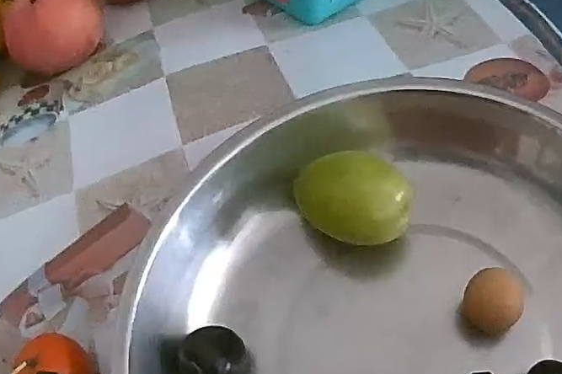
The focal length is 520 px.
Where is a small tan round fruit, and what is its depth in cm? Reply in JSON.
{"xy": [495, 295], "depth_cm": 18.4}
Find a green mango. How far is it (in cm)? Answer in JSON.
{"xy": [354, 195], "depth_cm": 20.6}
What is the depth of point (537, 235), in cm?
21.2
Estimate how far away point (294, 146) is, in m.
0.238
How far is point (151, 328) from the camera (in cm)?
20.5
